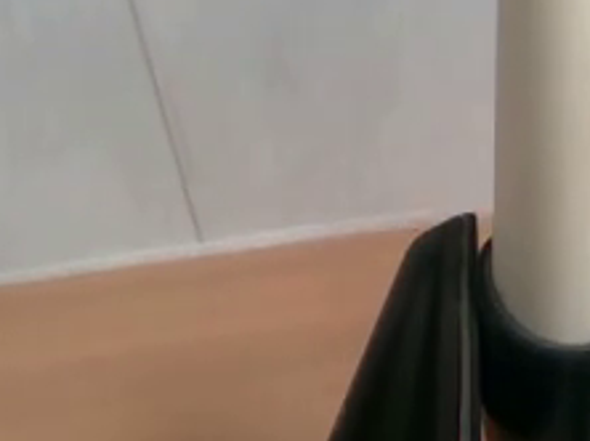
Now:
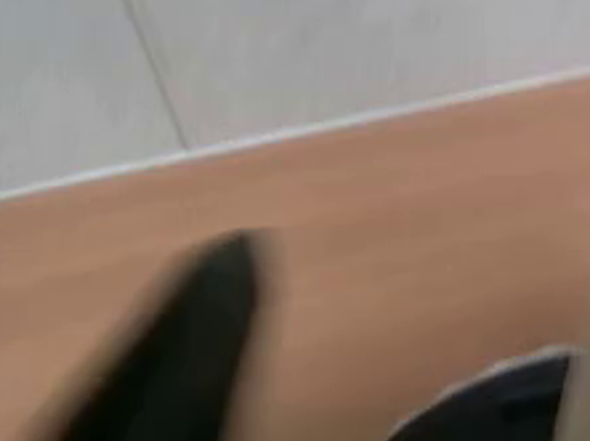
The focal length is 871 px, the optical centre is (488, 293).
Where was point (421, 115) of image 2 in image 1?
[424, 223]
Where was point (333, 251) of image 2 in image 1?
[336, 354]
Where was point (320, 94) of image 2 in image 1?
[330, 199]
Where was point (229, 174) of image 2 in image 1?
[239, 269]
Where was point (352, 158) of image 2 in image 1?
[357, 261]
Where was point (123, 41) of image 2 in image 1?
[151, 141]
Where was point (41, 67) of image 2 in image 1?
[70, 160]
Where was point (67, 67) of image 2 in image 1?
[95, 162]
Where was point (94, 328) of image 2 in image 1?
[103, 417]
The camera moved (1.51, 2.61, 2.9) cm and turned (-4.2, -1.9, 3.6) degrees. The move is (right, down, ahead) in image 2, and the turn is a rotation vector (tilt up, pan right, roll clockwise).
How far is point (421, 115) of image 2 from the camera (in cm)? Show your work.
In image 1: (424, 223)
Lens distortion: small
Without the rotation = (424, 223) rotated by (4.2, 1.9, -3.6) degrees = (446, 162)
Parallax in y = 162 − 115 = 47 px
Pixels from centre = 162 − 293 = -131 px
Depth = (focal length × move down − pixels from centre × move ahead) / parallax = (871 × 2.61 − (-131) × 2.9) / 47 = (2273.31 − (-379.9)) / 47 = 2653.21 / 47 = 56.5 cm
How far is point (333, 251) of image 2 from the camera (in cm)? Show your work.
In image 1: (336, 354)
Lens distortion: small
Without the rotation = (336, 354) rotated by (4.2, 1.9, -3.6) degrees = (368, 298)
Parallax in y = 298 − 251 = 47 px
Pixels from centre = 298 − 293 = 5 px
Depth = (focal length × move down − pixels from centre × move ahead) / parallax = (871 × 2.61 − 5 × 2.9) / 47 = (2273.31 − 14.5) / 47 = 2258.81 / 47 = 48.1 cm
